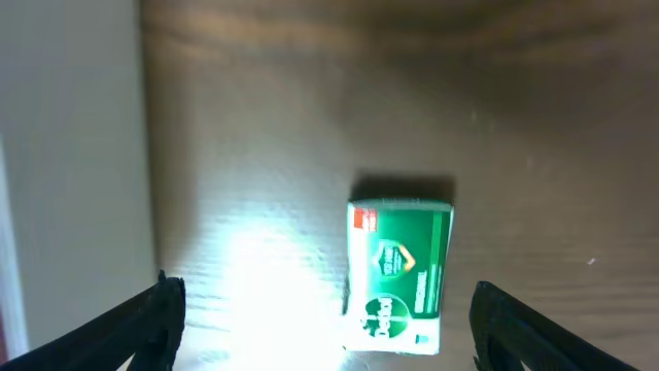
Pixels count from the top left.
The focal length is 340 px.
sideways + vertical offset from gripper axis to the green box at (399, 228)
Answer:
Shift 37 millimetres to the right and 22 millimetres down.
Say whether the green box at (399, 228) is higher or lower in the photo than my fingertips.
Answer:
The green box at (399, 228) is higher in the photo.
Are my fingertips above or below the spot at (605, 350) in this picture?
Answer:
The fingertips appear above the spot at (605, 350) in the picture.
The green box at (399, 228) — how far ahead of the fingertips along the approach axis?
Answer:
Still 78 millimetres.
